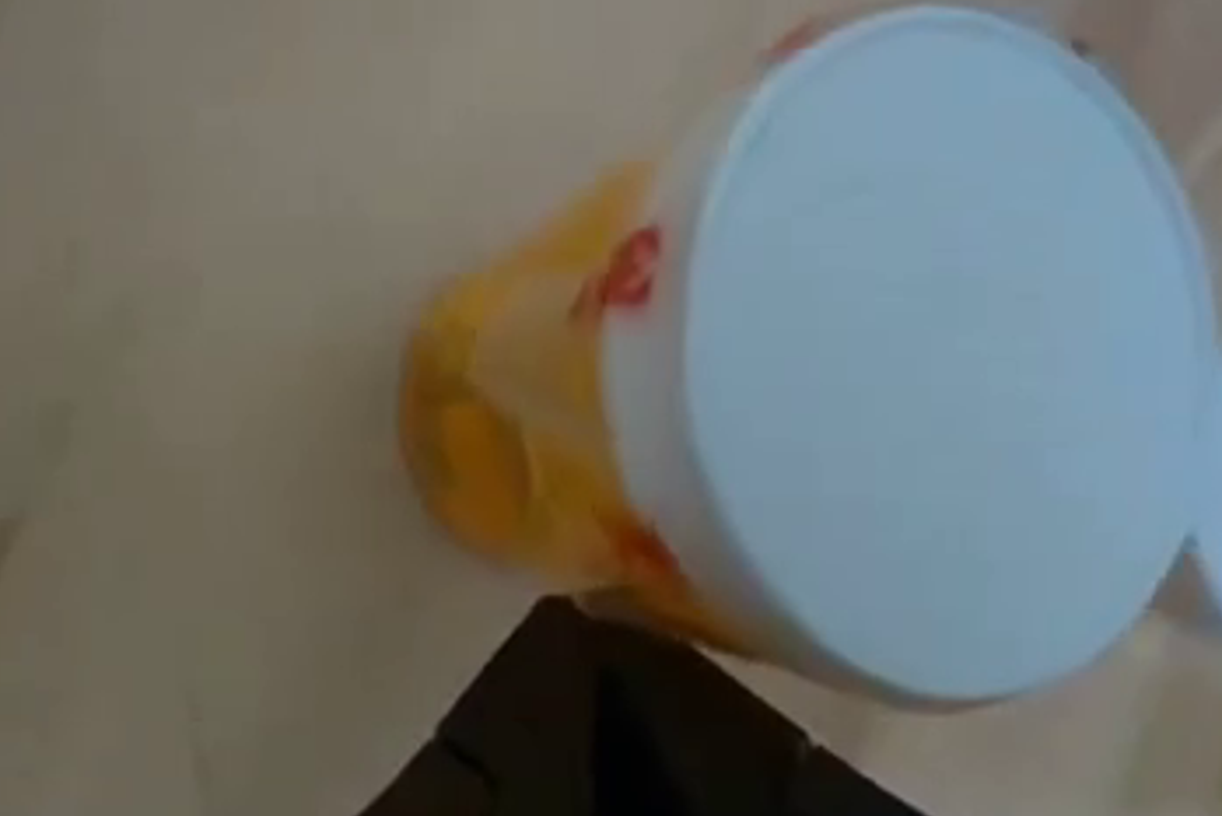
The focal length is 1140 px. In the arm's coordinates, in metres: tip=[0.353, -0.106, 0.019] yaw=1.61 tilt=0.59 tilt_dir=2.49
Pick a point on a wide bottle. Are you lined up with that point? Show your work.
Wide bottle: at (835, 369)
Spot straight below the gripper: (595, 664)
Error right in the image ~ -0.007 m, after correcting for the viewing angle (in raw pixels, the point is right of the landing spot)
Error up in the image ~ 0.021 m
Image right, in the arm's axes = (cos(yaw), sin(yaw)) = (cos(1.61), sin(1.61)) = (-0.039, 0.999)
Image up, in the arm's axes = (-sin(yaw), cos(yaw)) = (-0.999, -0.039)
Move = error right * image right + error up * image up = -0.007 * (-0.039, 0.999) + 0.021 * (-0.999, -0.039) = (-0.021, -0.008) m
New position = tip + move = (0.353, -0.106) + (-0.021, -0.008) = (0.332, -0.114) m
Length of the move = sqrt((-0.021)**2 + (-0.008)**2) = 0.022 m
Lined up (within 0.02 m)? 0.022 >= 0.02, so no
